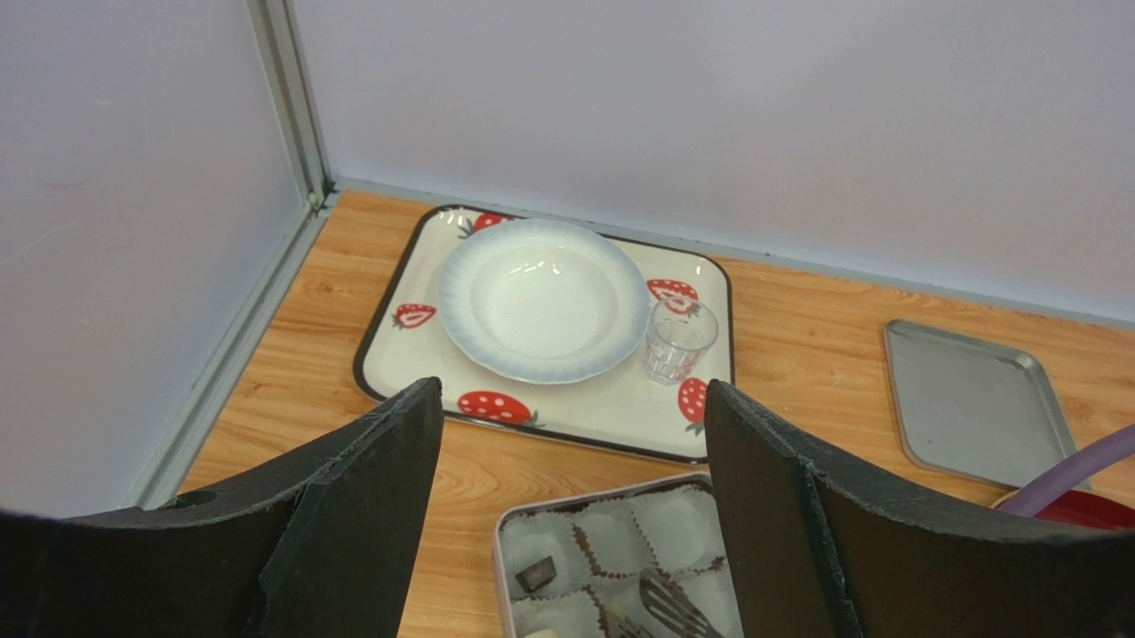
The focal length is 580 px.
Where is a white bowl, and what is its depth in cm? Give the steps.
Position in the image: (542, 286)
Endpoints: (437, 289), (648, 315)
Apparent size = √((648 − 437)² + (315 − 289)²) = 213 px
Real size ≈ 20.7 cm
Depth = focal length × real size / apparent size = 580 × 20.7 / 213 = 56.4 cm
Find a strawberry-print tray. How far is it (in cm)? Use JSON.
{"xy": [621, 413], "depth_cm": 54.1}
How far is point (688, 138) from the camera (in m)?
0.620
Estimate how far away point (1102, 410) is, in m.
0.634
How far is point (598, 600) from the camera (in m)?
0.413
